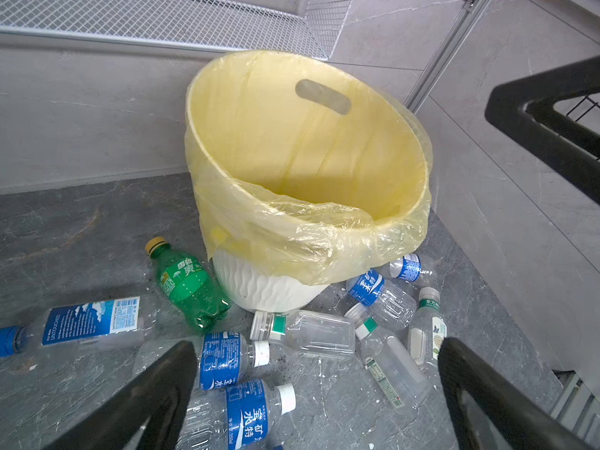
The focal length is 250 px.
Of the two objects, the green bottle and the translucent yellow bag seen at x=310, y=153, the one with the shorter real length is the green bottle.
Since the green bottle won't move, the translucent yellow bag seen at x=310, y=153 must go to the left in the image to meet it.
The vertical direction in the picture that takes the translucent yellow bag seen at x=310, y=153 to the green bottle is down.
